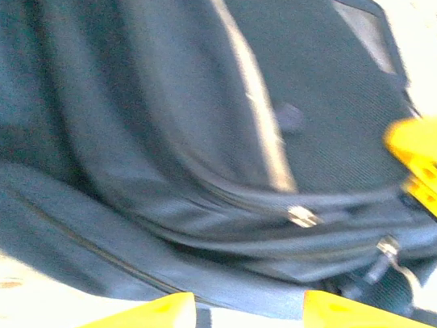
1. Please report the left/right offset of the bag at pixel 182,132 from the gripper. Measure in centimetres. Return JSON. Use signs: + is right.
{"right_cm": -2.9}
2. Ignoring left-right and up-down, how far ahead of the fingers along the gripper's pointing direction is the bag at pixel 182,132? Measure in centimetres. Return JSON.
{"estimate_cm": 6.7}
